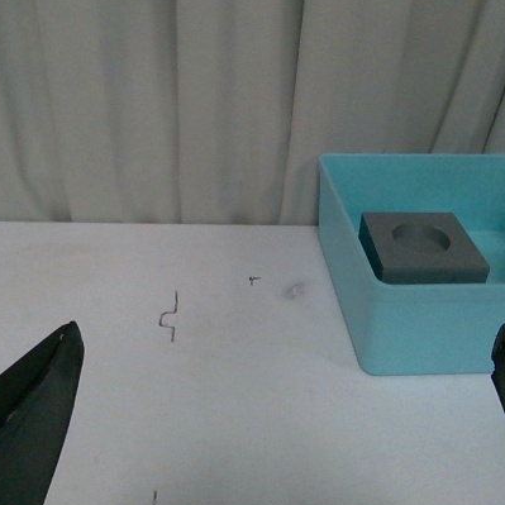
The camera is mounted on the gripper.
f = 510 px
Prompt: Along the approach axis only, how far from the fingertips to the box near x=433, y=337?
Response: I'd say 219 millimeters.

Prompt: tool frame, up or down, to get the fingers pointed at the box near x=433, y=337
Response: The gripper should go down.

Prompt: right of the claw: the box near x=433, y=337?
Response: Yes

